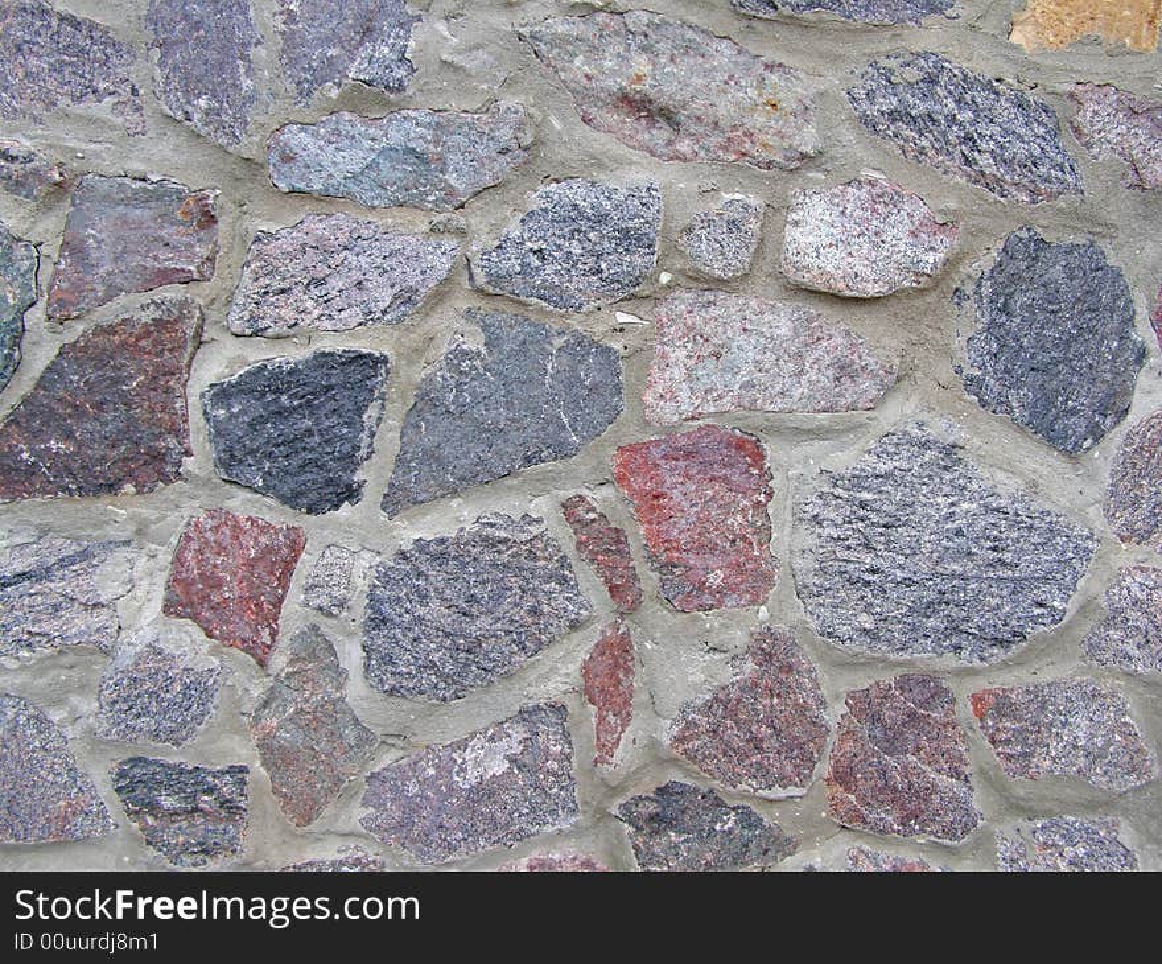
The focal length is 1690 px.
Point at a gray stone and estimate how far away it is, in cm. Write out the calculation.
Position in the image: (502, 407)
Endpoints: (383, 497), (608, 346)
Apparent span = √((608 - 383)² + (497 - 346)²) = 271 px
Physical span ≈ 27.1 cm
Distance = focal length · physical span / apparent span = 1690 · 27.1 / 271 = 169.0 cm
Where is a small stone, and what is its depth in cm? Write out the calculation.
Position in the image: (931, 555)
Endpoints: (796, 531), (1079, 579)
Apparent span = √((1079 - 796)² + (579 - 531)²) = 287 px
Physical span ≈ 29.7 cm
Distance = focal length · physical span / apparent span = 1690 · 29.7 / 287 = 174.9 cm
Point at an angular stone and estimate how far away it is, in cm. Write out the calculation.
Position in the image: (679, 90)
Endpoints: (520, 34), (819, 137)
Apparent span = √((819 - 520)² + (137 - 34)²) = 316 px
Physical span ≈ 31.4 cm
Distance = focal length · physical span / apparent span = 1690 · 31.4 / 316 = 167.9 cm
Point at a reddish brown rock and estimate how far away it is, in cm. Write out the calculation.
Position in the image: (703, 515)
Endpoints: (672, 435), (737, 608)
Apparent span = √((737 - 672)² + (608 - 435)²) = 185 px
Physical span ≈ 18.9 cm
Distance = focal length · physical span / apparent span = 1690 · 18.9 / 185 = 172.7 cm
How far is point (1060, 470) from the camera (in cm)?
177.5
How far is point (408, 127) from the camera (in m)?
1.655
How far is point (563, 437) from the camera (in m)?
1.706
